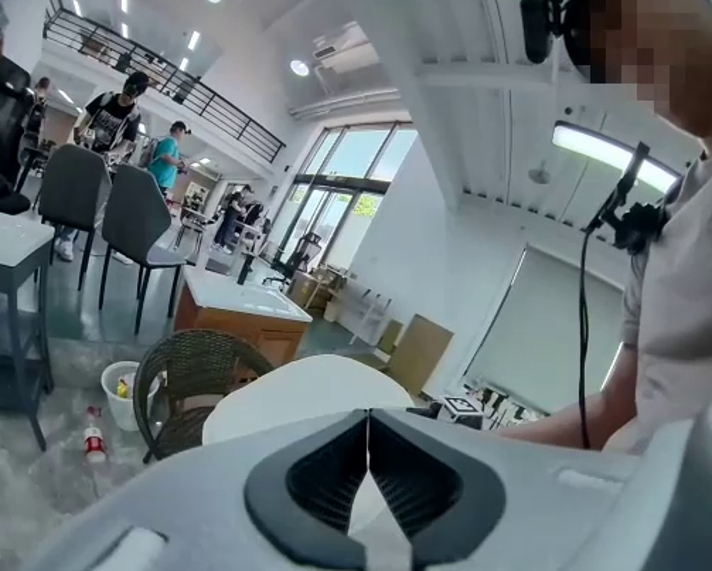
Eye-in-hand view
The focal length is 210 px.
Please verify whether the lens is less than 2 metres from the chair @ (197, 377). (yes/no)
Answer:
yes
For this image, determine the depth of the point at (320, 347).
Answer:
221.2 centimetres
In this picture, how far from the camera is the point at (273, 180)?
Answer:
649.1 centimetres
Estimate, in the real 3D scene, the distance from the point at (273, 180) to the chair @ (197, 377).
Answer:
721.0 centimetres
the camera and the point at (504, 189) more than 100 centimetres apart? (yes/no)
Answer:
yes
